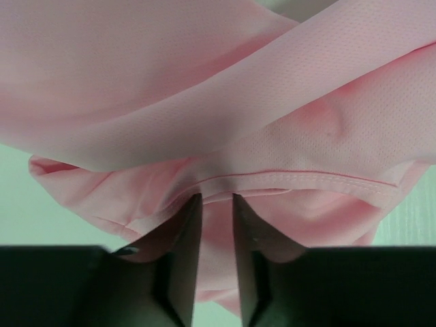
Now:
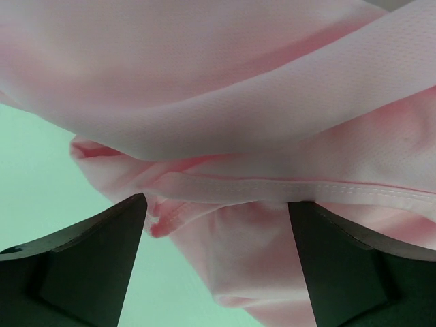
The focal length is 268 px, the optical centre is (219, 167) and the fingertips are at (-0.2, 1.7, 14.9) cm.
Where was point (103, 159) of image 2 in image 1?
[62, 173]
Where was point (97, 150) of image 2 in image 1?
[55, 166]
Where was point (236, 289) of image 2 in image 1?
[201, 282]
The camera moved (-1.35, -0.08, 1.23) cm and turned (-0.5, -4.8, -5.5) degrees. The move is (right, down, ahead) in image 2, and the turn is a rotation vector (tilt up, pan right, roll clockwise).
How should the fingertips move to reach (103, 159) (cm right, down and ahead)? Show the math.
Same point in image 1: (62, 173)
Lens distortion: small
Without the rotation = (62, 173) rotated by (0.5, 4.8, 5.5) degrees = (91, 157)
Shift in x = 91 - 103 = -12 px
Pixels from centre = 91 - 219 = -128 px
Depth = (focal length * move right - pixels from centre * move ahead) / shift = (268 * (-1.35) - (-128) * 1.23) / (-12) = (-361.8 - (-157.44)) / (-12) = -204.36 / (-12) = 17.0 cm
Right of the camera = (x - centre x) * depth / focal length = (103 - 219) * 17.0 / 268 = -7.4 cm
Down from the camera = (y - centre y) * depth / focal length = (159 - 167) * 17.0 / 268 = -0.5 cm
From the fingertips = (right, down, depth) - fingertips = (-7.4, -0.5, 17.0) - (-0.2, 1.7, 14.9) = (-7.2, -2.2, 2.1) cm
Would closing now pinch that exact spot? no
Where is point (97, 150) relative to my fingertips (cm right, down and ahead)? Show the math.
Same point in image 1: (55, 166)
Lens distortion: small
Without the rotation = (55, 166) rotated by (0.5, 4.8, 5.5) degrees = (85, 150)
Shift in x = 85 - 97 = -12 px
Pixels from centre = 85 - 219 = -134 px
Depth = (focal length * move right - pixels from centre * move ahead) / shift = (268 * (-1.35) - (-134) * 1.23) / (-12) = (-361.8 - (-164.82)) / (-12) = -196.98 / (-12) = 16.4 cm
Right of the camera = (x - centre x) * depth / focal length = (97 - 219) * 16.4 / 268 = -7.5 cm
Down from the camera = (y - centre y) * depth / focal length = (150 - 167) * 16.4 / 268 = -1.0 cm
From the fingertips = (right, down, depth) - fingertips = (-7.5, -1.0, 16.4) - (-0.2, 1.7, 14.9) = (-7.3, -2.7, 1.5) cm
Would closing now pinch that exact spot? no
